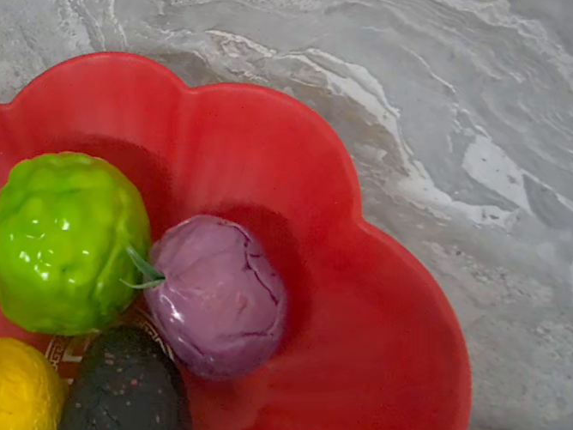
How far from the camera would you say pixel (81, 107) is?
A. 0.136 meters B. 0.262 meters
B

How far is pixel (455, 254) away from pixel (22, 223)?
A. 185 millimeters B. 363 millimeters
A

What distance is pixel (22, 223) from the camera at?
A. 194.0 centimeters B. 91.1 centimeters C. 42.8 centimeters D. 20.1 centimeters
D

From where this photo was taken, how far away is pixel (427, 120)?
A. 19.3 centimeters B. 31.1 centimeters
B

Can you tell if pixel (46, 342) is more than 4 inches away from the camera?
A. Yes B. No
A

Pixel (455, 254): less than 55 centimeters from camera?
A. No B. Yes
B

